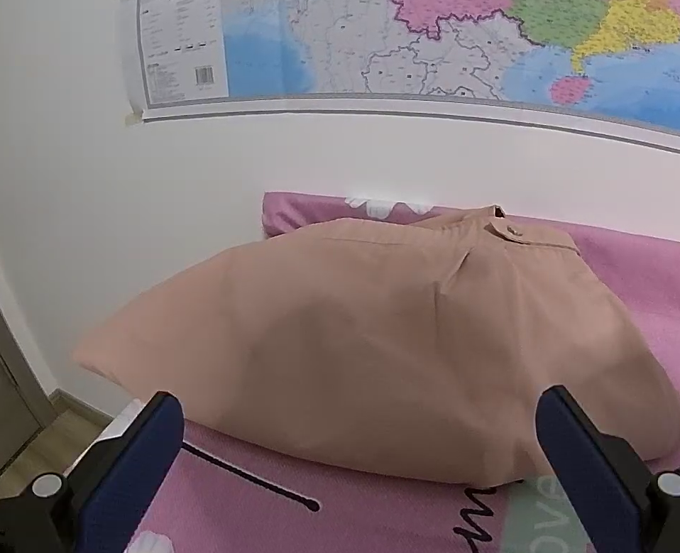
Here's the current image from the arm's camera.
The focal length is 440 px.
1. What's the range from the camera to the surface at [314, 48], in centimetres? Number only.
40
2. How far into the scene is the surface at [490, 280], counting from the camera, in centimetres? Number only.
29
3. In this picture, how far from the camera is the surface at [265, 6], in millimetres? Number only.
385
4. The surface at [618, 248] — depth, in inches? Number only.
15
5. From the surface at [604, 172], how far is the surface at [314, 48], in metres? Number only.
0.31
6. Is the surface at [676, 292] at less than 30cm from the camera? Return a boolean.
False
